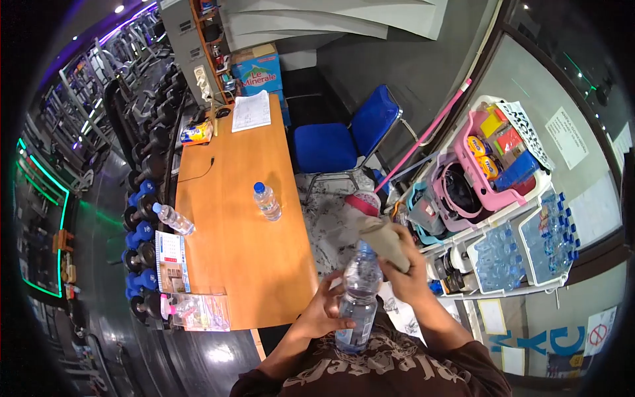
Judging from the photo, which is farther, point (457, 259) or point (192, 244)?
point (457, 259)

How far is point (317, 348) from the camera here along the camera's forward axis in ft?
1.203

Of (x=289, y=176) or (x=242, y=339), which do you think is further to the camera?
(x=242, y=339)

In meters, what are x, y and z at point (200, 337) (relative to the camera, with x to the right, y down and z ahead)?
(-1.093, 1.184, 1.211)

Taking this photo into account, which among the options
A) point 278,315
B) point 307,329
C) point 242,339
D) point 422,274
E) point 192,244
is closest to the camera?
point 422,274

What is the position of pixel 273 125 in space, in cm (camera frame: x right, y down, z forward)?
(-28.2, -39.7, 101.6)

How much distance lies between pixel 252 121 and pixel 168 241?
2.501ft

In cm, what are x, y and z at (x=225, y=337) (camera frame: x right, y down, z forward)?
(-82.5, 111.3, 123.2)

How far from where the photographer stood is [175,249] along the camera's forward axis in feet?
2.164

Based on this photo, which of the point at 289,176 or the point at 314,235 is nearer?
the point at 289,176

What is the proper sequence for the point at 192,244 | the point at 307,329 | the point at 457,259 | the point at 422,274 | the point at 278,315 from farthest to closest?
the point at 457,259
the point at 192,244
the point at 278,315
the point at 307,329
the point at 422,274

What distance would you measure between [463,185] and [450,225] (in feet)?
0.728

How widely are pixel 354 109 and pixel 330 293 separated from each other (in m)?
2.173

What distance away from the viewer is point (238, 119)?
3.426 feet

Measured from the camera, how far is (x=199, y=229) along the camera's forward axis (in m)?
0.755

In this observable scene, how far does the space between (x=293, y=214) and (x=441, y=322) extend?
639mm

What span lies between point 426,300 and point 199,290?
799 millimetres

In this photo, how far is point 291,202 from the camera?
0.815 m

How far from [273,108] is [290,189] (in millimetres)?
547

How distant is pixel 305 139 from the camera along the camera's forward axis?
1395mm

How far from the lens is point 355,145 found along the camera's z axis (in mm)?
1363

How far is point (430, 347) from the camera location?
299mm

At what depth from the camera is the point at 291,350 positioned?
319mm
